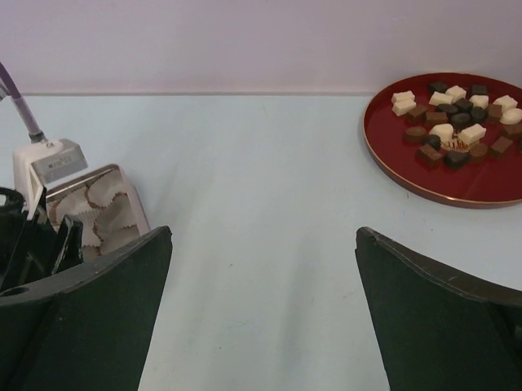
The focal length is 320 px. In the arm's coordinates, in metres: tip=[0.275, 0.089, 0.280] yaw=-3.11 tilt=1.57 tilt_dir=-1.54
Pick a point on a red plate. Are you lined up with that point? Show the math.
Red plate: pixel (490, 183)
Where the gripper would land if lowered vertically: (297, 360)
Offset right in the picture ≈ 0.293 m
Offset up in the picture ≈ 0.221 m
Picture right, in the arm's axes = (cos(yaw), sin(yaw)) = (cos(-3.11), sin(-3.11)) = (-1.000, -0.032)
Picture up, in the arm's axes = (-sin(yaw), cos(yaw)) = (0.032, -1.000)
Move = offset right · picture right + offset up · picture up = 0.293 · (-1.000, -0.032) + 0.221 · (0.032, -1.000) = (-0.286, -0.230) m
Target = tip + move = (0.275, 0.089) + (-0.286, -0.230) = (-0.011, -0.141) m
Length of the move = √((-0.286)² + (-0.230)²) = 0.367 m
Lined up (within 0.02 m)? 0.367 ≥ 0.02, so no
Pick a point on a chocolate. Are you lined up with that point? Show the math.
Chocolate: pixel (426, 154)
Where the gripper would land if lowered vertically: (297, 360)
Offset right in the picture ≈ 0.217 m
Offset up in the picture ≈ 0.275 m
Picture right, in the arm's axes = (cos(yaw), sin(yaw)) = (cos(-3.11), sin(-3.11)) = (-1.000, -0.032)
Picture up, in the arm's axes = (-sin(yaw), cos(yaw)) = (0.032, -1.000)
Move = offset right · picture right + offset up · picture up = 0.217 · (-1.000, -0.032) + 0.275 · (0.032, -1.000) = (-0.208, -0.282) m
Target = tip + move = (0.275, 0.089) + (-0.208, -0.282) = (0.067, -0.193) m
Length of the move = √((-0.208)² + (-0.282)²) = 0.350 m
Lined up (within 0.02 m)? 0.350 ≥ 0.02, so no
